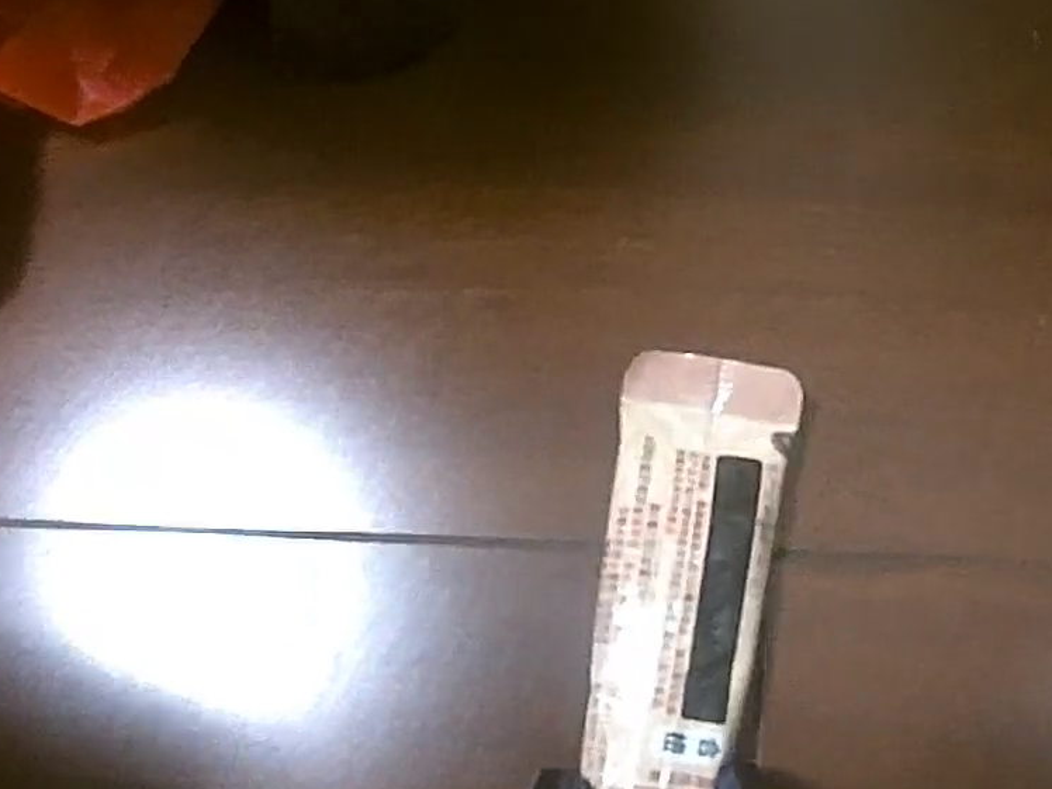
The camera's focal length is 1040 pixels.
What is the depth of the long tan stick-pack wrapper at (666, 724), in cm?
16.5
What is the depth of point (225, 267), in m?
0.191
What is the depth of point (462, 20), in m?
0.199
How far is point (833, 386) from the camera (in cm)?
19.0
